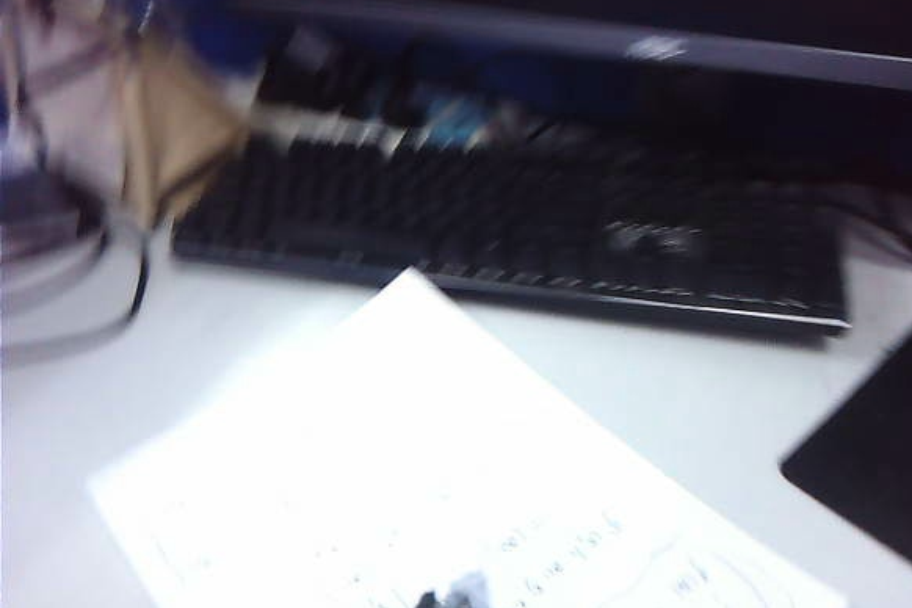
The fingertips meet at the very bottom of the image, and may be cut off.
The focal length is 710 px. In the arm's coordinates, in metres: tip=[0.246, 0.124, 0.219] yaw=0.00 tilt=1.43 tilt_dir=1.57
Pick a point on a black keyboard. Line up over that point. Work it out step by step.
Black keyboard: pixel (519, 224)
Spot straight below the gripper: below the picture
Gap right in the picture ≈ 0.003 m
Gap up in the picture ≈ 0.331 m
Picture right, in the arm's axes = (cos(yaw), sin(yaw)) = (cos(0.00), sin(0.00)) = (1.000, 0.000)
Picture up, in the arm's axes = (-sin(yaw), cos(yaw)) = (0.000, 1.000)
Move = gap right × picture right + gap up × picture up = 0.003 × (1.000, 0.000) + 0.331 × (0.000, 1.000) = (0.003, 0.331) m
Target = tip + move = (0.246, 0.124) + (0.003, 0.331) = (0.249, 0.455) m
Length of the move = √(0.003² + 0.331²) = 0.331 m
Lined up already (within 0.02 m)? 0.331 ≥ 0.02, so no
